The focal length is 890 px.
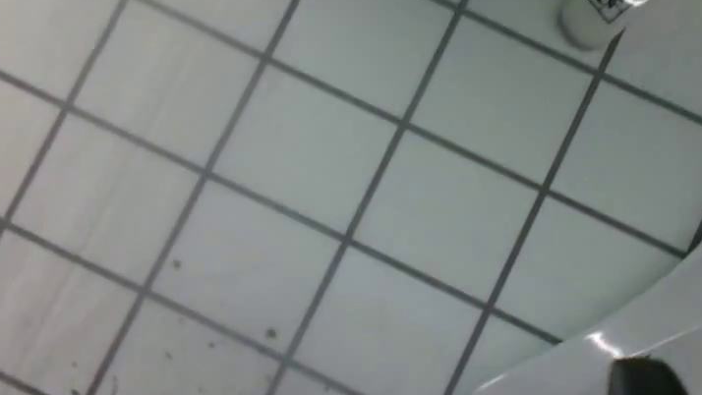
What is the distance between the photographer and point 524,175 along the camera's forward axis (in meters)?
0.269

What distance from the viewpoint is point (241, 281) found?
0.276 meters

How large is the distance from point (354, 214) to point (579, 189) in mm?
69

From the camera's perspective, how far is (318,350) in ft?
0.888

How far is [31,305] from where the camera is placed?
28.3cm

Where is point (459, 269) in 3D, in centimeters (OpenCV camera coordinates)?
(3.3, 2.2, 26.8)

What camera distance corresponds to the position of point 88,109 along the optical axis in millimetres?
288

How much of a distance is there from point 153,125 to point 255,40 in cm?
4.1

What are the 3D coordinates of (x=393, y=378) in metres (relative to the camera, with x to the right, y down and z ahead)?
(0.013, 0.054, 0.267)

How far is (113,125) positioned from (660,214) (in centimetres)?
17.0

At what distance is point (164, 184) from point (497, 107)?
0.105 metres

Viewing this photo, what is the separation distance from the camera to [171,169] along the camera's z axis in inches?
11.11

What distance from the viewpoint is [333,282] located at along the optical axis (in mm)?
272

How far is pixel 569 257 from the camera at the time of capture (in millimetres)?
265

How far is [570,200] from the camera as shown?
266 mm

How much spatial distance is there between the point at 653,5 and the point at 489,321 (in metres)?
0.111

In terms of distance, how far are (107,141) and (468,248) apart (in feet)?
0.379

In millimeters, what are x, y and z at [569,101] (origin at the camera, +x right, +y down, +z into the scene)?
(67, -30, 270)
